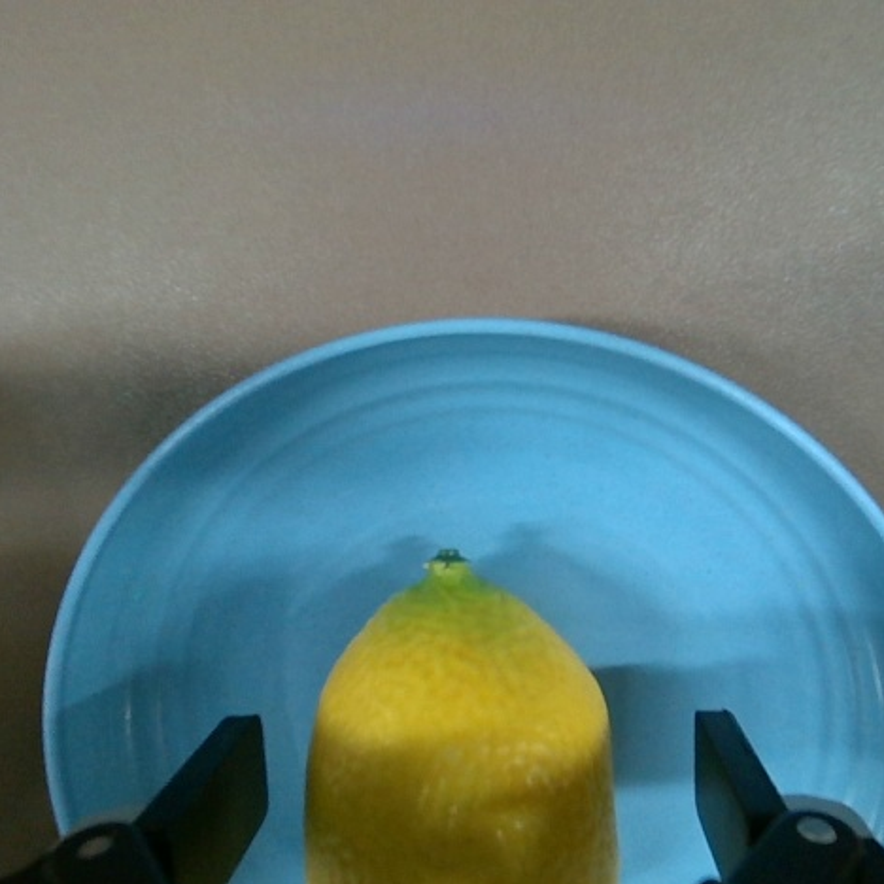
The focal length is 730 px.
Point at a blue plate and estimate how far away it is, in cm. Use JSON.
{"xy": [673, 524], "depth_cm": 15.4}
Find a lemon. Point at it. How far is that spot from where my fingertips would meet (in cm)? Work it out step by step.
Where the fingertips would meet: at (481, 722), depth ≈ 16.4 cm
Lemon: at (459, 765), depth ≈ 11.6 cm
Forward = object depth − fingertip depth = 11.6 − 16.4 = -4.8 cm
Right of the fingertips ≈ 0.0 cm
Down from the fingertips ≈ -1.1 cm
Distance = √(forward² + right² + down²) = √((-4.8)² + 0.0² + (-1.1)²) = 4.9 cm
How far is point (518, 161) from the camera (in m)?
0.155
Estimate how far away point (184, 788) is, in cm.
11.9
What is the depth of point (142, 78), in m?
0.157
